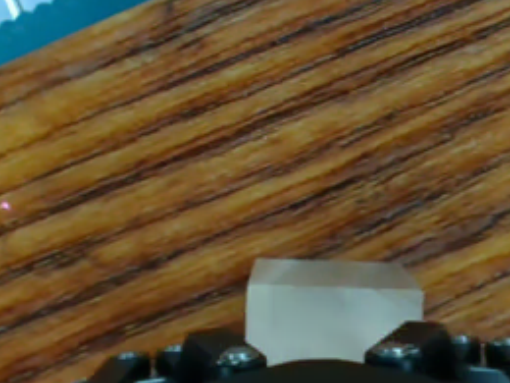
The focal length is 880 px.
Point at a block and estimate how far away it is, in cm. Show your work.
Location: (328, 305)
Endpoints: (246, 312), (420, 312)
Apparent size = 420 - 246 = 174 px
True size ~ 5.4 cm
Depth = focal length * true size / apparent size = 880 * 5.4 / 174 = 27.3 cm
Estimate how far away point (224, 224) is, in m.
0.348
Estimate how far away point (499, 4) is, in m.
0.353
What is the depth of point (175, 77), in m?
0.348
